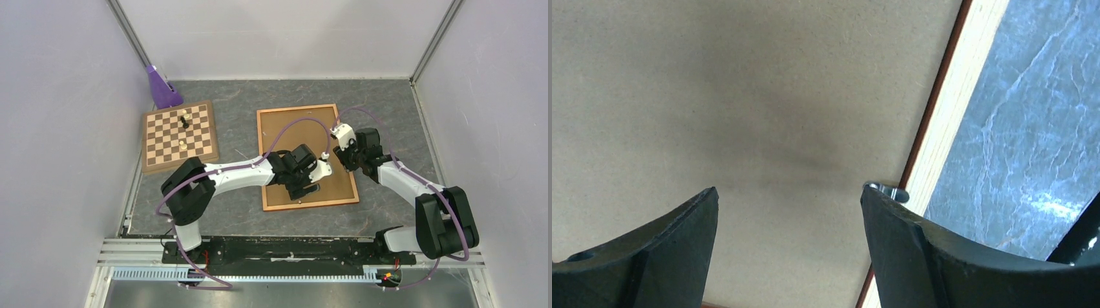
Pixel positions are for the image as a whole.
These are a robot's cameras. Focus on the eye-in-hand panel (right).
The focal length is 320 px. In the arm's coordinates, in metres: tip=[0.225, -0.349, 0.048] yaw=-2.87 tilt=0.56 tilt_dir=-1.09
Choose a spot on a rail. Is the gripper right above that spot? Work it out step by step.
Rail: at (956, 104)
Spot straight below the gripper: (796, 177)
Offset right in the picture ≈ 0.074 m
Offset up in the picture ≈ 0.042 m
Picture right, in the arm's axes = (cos(yaw), sin(yaw)) = (cos(-2.87), sin(-2.87)) = (-0.963, -0.268)
Picture up, in the arm's axes = (-sin(yaw), cos(yaw)) = (0.268, -0.963)
Move = offset right * picture right + offset up * picture up = 0.074 * (-0.963, -0.268) + 0.042 * (0.268, -0.963) = (-0.060, -0.060) m
Target = tip + move = (0.225, -0.349) + (-0.060, -0.060) = (0.165, -0.409) m
Distance to move = sqrt((-0.060)^2 + (-0.060)^2) = 0.085 m
Lined up (within 0.02 m)? 0.085 >= 0.02, so no
